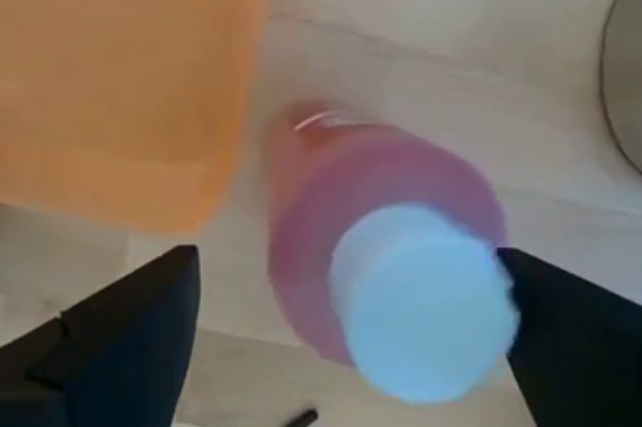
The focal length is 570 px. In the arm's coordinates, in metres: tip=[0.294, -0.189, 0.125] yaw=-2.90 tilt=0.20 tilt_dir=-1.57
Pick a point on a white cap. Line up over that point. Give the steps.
White cap: pixel (423, 300)
Going straight down, the gripper lands at: (353, 272)
Gap right in the image ≈ 0.007 m
Gap up in the image ≈ 0.003 m
Image right, in the arm's axes = (cos(yaw), sin(yaw)) = (cos(-2.90), sin(-2.90)) = (-0.971, -0.239)
Image up, in the arm's axes = (-sin(yaw), cos(yaw)) = (0.239, -0.971)
Move = gap right · image right + gap up · image up = 0.007 · (-0.971, -0.239) + 0.003 · (0.239, -0.971) = (-0.006, -0.005) m
Target = tip + move = (0.294, -0.189) + (-0.006, -0.005) = (0.288, -0.194) m
Length of the move = √((-0.006)² + (-0.005)²) = 0.008 m
Lined up before the move (within 0.02 m)? 0.008 < 0.02, so yes
